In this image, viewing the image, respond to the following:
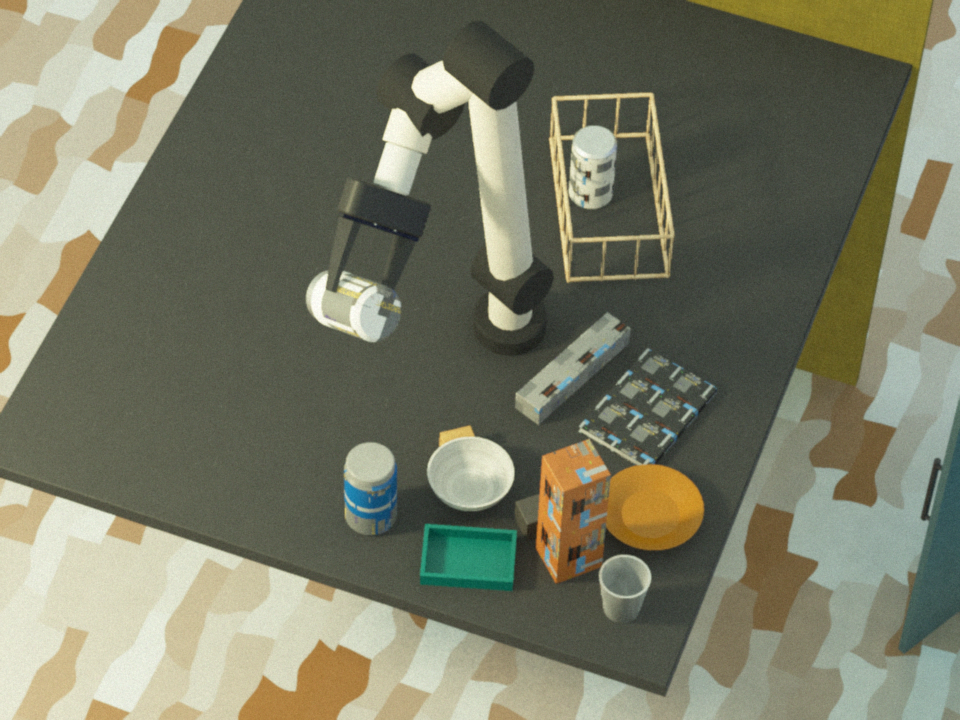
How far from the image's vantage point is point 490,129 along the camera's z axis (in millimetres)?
4151

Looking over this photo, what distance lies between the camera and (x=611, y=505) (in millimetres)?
4390

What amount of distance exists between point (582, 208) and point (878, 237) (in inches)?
29.21

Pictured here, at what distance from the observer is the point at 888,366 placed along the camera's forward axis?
5623 millimetres

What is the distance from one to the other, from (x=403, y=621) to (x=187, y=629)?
36.1cm

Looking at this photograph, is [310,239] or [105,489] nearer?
[105,489]

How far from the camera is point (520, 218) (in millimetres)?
4340

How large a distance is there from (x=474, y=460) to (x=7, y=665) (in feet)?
3.765

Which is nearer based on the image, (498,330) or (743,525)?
(498,330)

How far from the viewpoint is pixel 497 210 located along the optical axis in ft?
14.134

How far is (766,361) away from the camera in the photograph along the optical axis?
4.568 meters

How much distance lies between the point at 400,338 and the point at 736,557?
3.381 ft

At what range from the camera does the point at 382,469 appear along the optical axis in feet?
14.016

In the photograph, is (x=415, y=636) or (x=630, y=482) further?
(x=415, y=636)

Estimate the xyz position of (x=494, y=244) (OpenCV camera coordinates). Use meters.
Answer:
(0.020, -0.161, 4.386)

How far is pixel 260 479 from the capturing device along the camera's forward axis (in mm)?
4418

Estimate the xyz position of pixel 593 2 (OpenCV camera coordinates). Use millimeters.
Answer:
(181, -569, 5000)
